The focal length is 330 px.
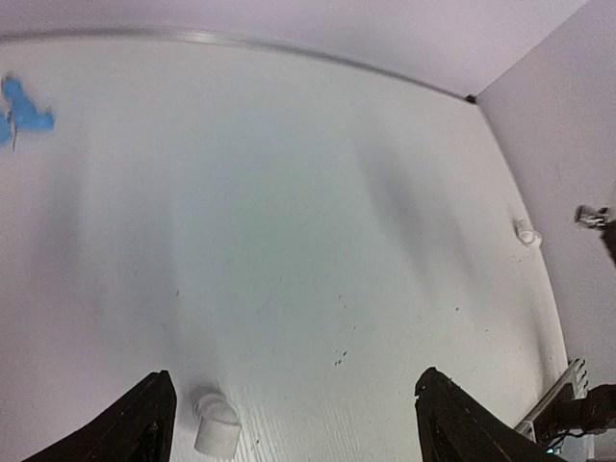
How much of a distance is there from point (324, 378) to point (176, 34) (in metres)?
0.516

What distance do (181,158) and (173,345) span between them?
0.200 meters

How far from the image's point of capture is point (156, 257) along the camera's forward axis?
11.69 inches

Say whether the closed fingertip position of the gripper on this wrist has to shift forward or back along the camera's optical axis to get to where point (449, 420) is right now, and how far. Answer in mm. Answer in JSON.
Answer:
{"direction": "back", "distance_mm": 21}

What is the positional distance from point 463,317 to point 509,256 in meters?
0.217

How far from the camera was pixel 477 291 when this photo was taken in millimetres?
471

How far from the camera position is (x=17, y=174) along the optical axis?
0.257 metres

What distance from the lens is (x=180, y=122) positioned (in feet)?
1.195

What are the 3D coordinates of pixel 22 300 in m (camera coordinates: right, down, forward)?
(-0.257, 0.070, 0.223)

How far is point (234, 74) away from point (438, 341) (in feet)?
1.536

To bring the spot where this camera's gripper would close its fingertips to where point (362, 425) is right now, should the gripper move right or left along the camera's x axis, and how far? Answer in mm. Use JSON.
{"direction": "right", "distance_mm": 69}

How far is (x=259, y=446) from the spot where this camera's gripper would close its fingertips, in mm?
237

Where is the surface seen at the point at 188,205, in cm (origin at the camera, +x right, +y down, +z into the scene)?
(-11.8, -2.1, 33.1)

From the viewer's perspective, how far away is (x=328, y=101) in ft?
1.601

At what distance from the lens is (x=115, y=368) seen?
9.52 inches

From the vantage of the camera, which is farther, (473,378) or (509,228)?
(509,228)

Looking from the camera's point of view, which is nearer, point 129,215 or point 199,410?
point 199,410

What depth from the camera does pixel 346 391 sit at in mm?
323

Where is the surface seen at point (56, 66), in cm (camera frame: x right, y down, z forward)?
(-32.3, -21.0, 31.5)

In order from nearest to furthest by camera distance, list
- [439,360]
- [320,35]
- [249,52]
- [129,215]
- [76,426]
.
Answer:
[76,426]
[129,215]
[439,360]
[249,52]
[320,35]

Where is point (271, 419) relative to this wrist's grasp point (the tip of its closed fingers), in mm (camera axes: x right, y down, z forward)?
(-28, 137, 187)

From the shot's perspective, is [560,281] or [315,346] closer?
[315,346]

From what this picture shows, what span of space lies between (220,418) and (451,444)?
0.200 m

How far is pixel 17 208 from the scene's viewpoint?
0.811ft

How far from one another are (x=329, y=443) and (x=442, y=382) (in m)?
0.277

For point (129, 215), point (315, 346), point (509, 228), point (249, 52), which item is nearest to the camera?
point (129, 215)

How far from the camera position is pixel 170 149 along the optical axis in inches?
13.63
